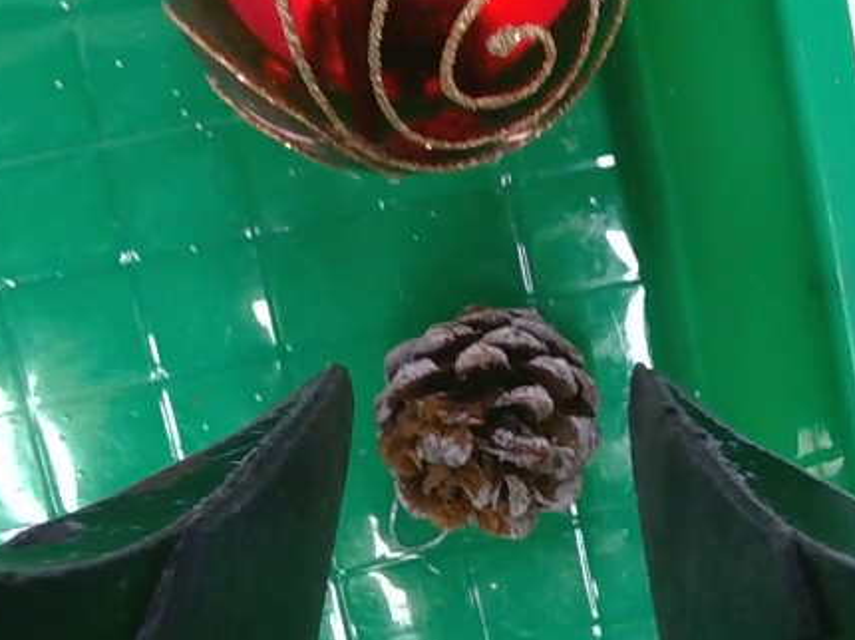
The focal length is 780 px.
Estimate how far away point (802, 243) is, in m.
0.12
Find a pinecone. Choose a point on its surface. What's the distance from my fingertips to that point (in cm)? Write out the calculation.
Where the fingertips would meet: pixel (491, 386), depth ≈ 14.9 cm
Pinecone: pixel (492, 398), depth ≈ 14.1 cm
Forward = object depth - fingertip depth = 14.1 - 14.9 = -0.8 cm
Right of the fingertips ≈ 0.0 cm
Down from the fingertips ≈ 0.1 cm
Distance = sqrt(forward^2 + right^2 + down^2) = sqrt((-0.8)^2 + 0.0^2 + 0.1^2) = 0.8 cm
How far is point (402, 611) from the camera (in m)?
0.18
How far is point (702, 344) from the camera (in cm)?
17.3
